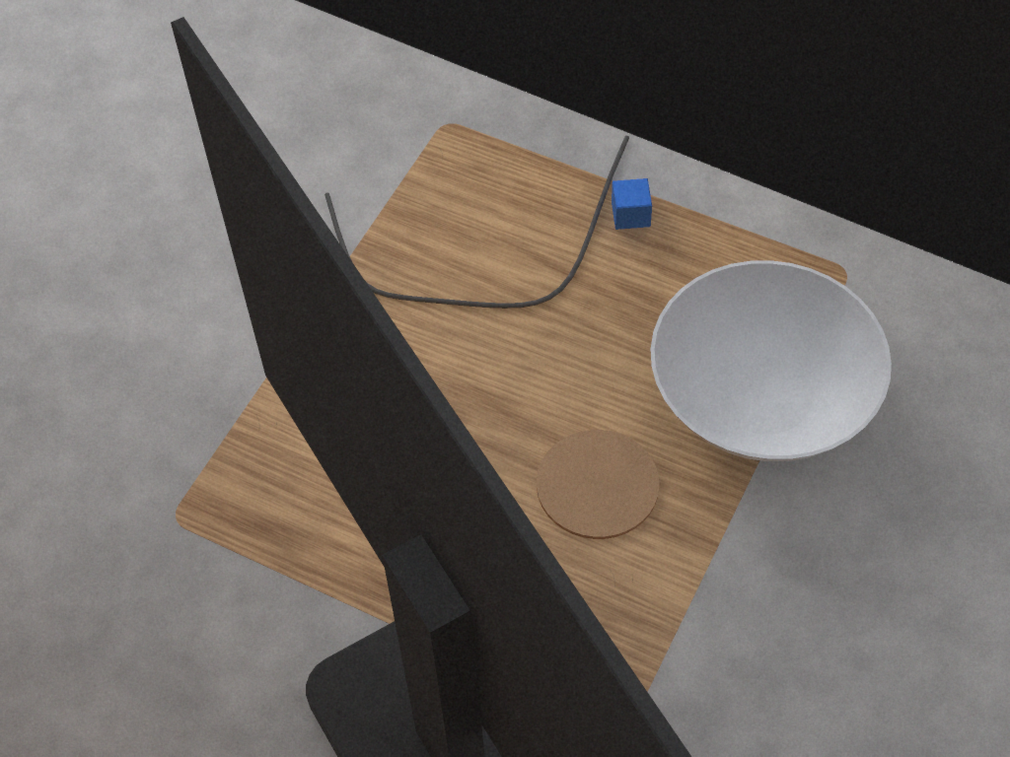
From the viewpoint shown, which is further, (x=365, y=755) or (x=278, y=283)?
(x=365, y=755)

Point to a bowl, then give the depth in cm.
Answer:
(770, 360), 131.8 cm

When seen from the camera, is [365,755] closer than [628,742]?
No

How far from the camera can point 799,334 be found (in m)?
1.320

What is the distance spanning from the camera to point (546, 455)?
1275 mm

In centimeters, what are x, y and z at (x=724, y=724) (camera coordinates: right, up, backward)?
(15.3, -24.2, -115.8)

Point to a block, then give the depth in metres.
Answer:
(631, 203), 1.375 metres

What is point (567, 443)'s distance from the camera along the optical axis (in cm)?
128.1

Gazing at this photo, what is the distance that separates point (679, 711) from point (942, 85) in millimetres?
788

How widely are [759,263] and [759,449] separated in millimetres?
151

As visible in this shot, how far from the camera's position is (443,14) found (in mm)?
1973

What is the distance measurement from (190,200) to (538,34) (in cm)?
62.5

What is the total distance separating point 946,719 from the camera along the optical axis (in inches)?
45.53

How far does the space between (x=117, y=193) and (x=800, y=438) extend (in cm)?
62.0

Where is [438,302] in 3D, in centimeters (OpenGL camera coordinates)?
(-5.5, 6.3, -135.8)

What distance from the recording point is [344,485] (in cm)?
110.7

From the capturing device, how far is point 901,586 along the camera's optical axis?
1.213 m

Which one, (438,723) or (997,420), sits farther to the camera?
(997,420)

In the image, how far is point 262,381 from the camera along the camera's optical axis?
1325 mm
